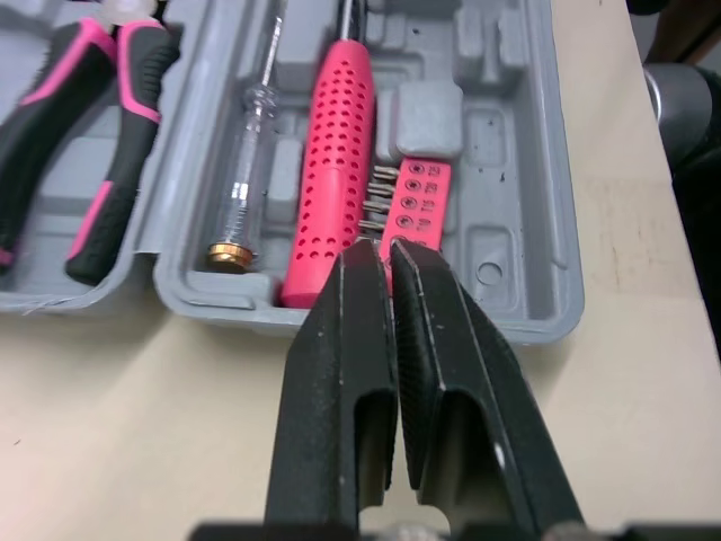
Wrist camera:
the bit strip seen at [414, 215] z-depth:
135 mm
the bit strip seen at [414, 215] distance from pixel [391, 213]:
7 mm
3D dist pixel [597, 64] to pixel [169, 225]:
175 mm
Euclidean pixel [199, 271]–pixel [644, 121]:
167 mm
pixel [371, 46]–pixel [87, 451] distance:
170 mm
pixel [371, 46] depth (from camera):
174 mm
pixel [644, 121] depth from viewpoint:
163 mm
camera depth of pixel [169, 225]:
128 mm
